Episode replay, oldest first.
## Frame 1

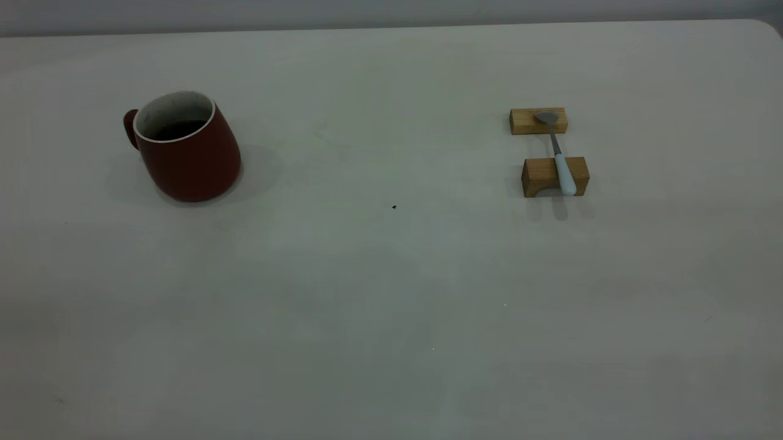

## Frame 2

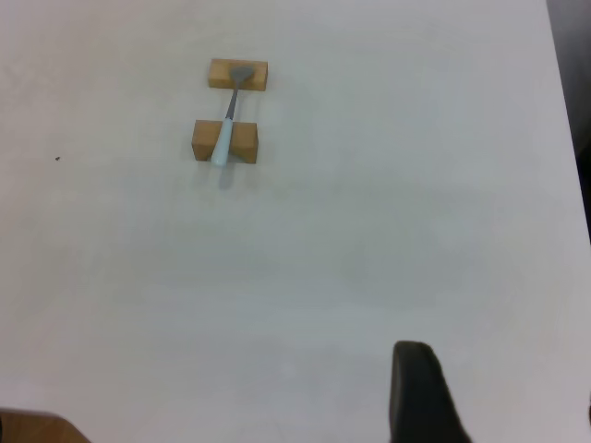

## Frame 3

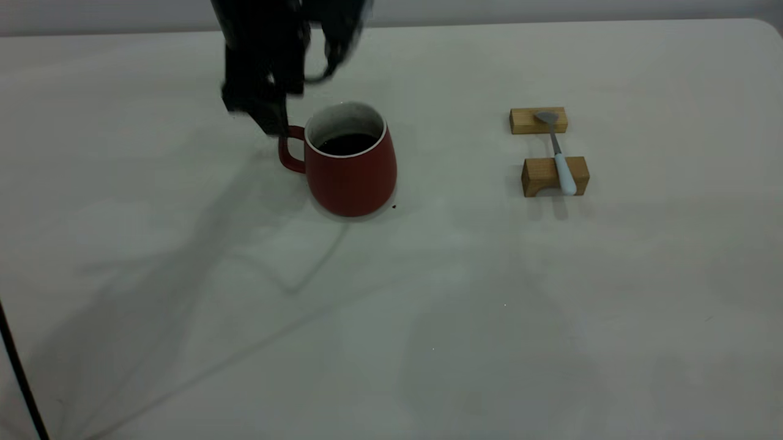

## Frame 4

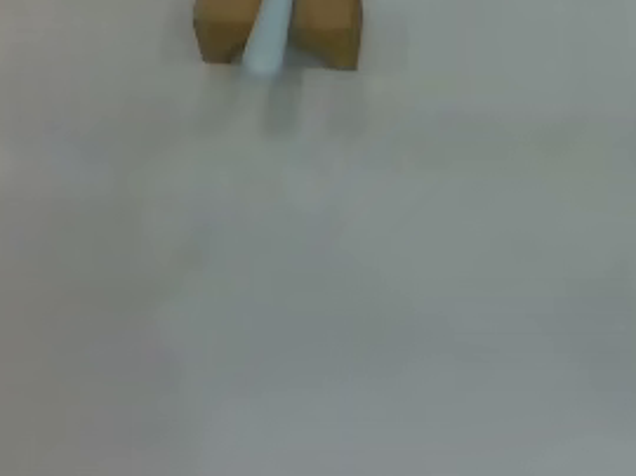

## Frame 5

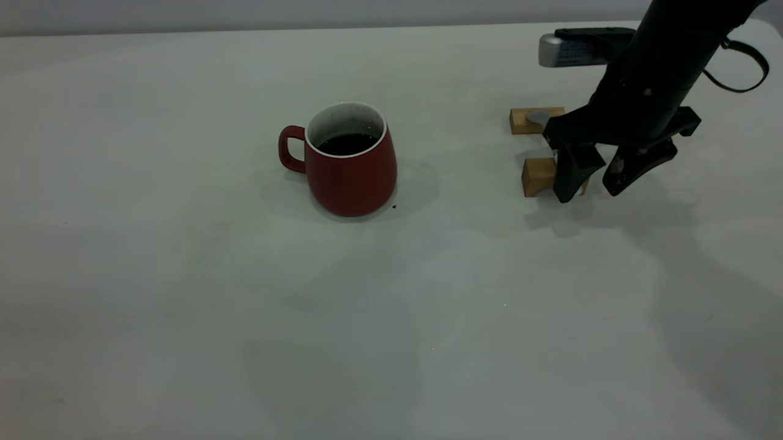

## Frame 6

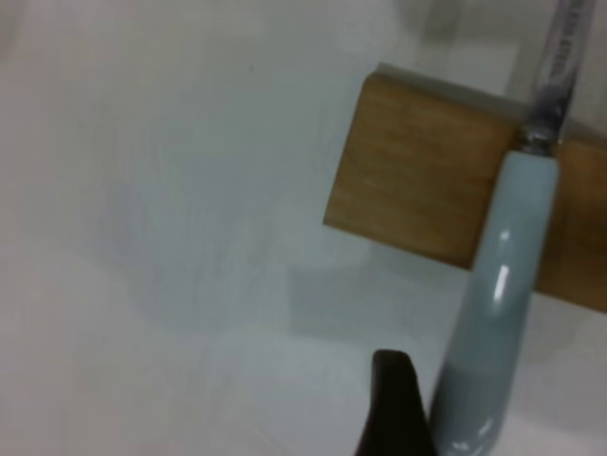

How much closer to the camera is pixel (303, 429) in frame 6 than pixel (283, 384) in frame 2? 271 millimeters.
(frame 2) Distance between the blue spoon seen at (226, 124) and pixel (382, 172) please 161 millimeters.
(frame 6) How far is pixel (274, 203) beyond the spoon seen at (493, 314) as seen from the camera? 56 millimeters.
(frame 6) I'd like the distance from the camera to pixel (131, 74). 164 millimeters.
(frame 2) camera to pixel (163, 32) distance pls 653 millimeters.
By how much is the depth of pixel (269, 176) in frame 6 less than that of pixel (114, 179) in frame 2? 390 millimeters.
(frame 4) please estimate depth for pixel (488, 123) 550 millimeters.
